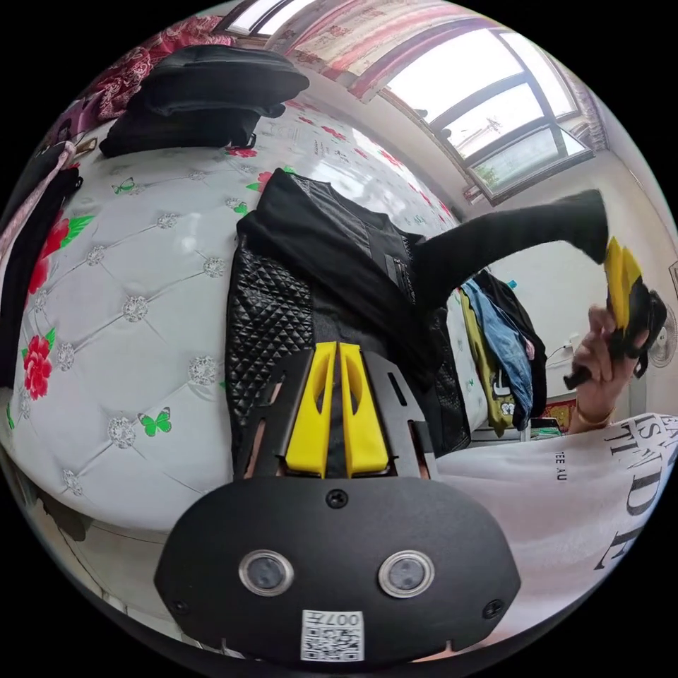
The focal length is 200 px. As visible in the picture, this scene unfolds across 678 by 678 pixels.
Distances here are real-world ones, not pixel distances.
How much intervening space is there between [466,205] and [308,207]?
232.1 centimetres

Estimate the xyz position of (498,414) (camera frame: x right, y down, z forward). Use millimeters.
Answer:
(656, 290, 650)

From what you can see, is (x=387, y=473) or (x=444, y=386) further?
(x=444, y=386)

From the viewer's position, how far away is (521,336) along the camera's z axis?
74.8 centimetres

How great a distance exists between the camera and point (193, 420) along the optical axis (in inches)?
6.54

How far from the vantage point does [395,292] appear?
1.318ft

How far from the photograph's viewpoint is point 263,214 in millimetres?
263

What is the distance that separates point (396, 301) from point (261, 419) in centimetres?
37.0

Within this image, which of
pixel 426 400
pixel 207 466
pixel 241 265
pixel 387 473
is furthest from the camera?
pixel 426 400

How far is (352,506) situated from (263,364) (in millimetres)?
198

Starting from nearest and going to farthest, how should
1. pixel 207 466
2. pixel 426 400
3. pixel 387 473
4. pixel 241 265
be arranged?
pixel 387 473
pixel 207 466
pixel 241 265
pixel 426 400

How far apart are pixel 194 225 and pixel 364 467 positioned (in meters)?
0.353

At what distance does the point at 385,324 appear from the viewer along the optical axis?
34.8 cm

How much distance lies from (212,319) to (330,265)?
0.203 meters

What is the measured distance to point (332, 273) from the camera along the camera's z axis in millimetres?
314

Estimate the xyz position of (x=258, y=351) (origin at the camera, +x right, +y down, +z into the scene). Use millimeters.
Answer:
(-98, 7, 217)

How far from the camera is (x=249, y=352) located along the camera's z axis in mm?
210

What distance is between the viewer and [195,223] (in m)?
0.216

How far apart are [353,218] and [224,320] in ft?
1.274

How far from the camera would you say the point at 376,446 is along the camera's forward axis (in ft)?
0.217

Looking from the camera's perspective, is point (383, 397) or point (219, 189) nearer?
point (383, 397)

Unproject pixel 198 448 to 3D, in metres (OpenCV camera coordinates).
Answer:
(-0.152, 0.109, 0.160)

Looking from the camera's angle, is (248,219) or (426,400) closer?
(248,219)
